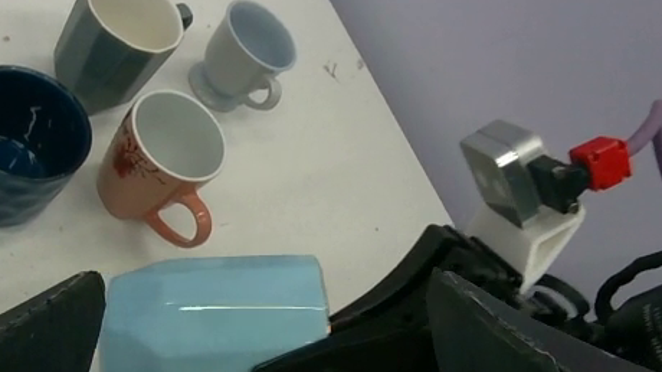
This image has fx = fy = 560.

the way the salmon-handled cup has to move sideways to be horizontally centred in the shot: right.
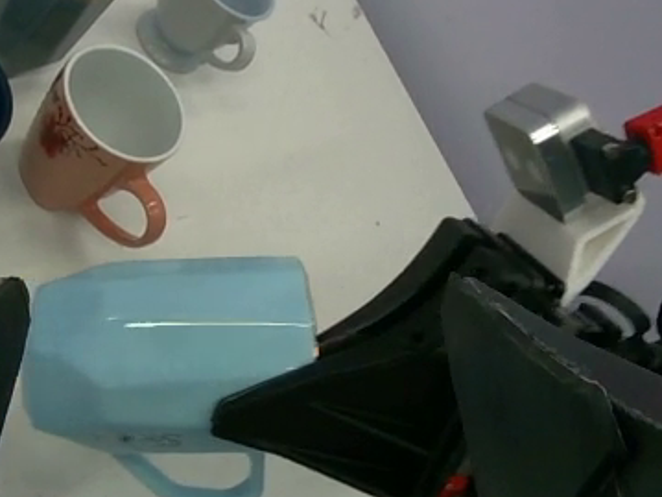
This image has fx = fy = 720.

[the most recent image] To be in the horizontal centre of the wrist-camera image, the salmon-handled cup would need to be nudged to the right.
